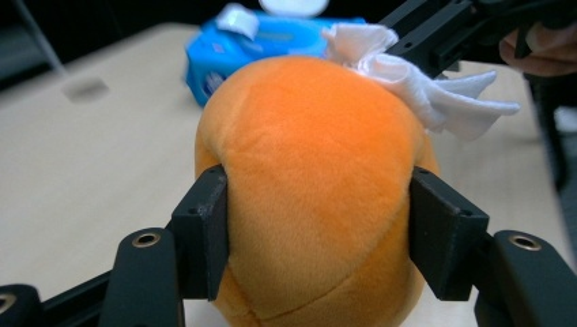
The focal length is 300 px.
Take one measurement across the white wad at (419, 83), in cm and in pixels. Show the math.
Physical size ≈ 7.6 cm
Endpoints: (328, 46), (499, 116)
Size in the image = √((499 − 328)² + (116 − 46)²) = 185 px
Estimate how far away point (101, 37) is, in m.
1.501
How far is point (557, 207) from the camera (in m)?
0.215
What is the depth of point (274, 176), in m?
0.077
